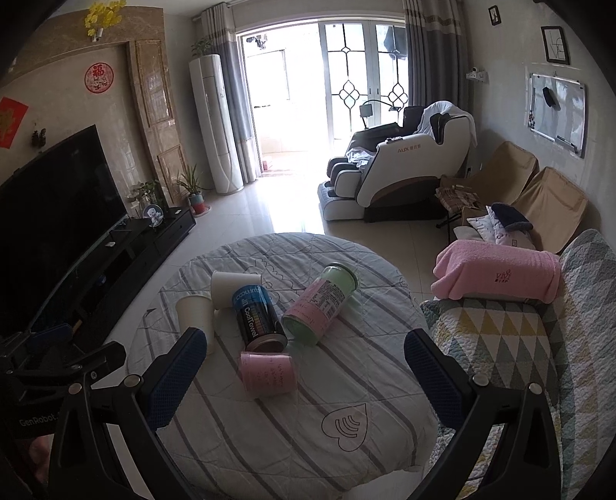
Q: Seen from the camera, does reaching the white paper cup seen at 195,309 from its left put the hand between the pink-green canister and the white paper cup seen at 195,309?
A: no
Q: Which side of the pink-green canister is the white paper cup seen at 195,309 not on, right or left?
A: right
